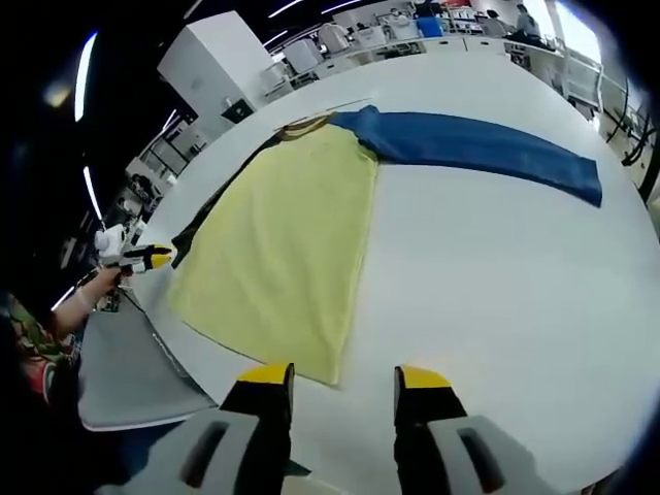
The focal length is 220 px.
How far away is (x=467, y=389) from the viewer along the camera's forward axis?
9.2 cm

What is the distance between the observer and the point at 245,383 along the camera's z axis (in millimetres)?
80

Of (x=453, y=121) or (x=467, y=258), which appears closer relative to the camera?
(x=467, y=258)

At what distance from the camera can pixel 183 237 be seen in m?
0.367

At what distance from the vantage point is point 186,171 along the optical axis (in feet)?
3.896

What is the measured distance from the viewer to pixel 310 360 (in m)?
0.143

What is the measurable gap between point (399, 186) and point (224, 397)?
26.2cm

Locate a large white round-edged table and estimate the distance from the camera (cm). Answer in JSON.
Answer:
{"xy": [495, 258], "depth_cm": 12.1}

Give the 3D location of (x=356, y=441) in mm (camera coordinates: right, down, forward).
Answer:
(10, 111, 101)

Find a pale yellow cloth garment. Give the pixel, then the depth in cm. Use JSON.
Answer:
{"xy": [284, 248], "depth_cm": 21.3}

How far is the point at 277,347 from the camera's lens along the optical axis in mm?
160

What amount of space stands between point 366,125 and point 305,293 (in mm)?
254

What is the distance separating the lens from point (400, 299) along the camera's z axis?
0.139m

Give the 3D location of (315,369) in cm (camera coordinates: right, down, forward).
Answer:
(-1.7, 7.4, 13.8)

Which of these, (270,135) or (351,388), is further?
(270,135)

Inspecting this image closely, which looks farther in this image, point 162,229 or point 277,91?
point 277,91

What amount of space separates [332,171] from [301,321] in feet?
0.585

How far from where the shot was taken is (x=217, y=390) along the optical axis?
163 mm

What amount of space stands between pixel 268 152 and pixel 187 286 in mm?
290
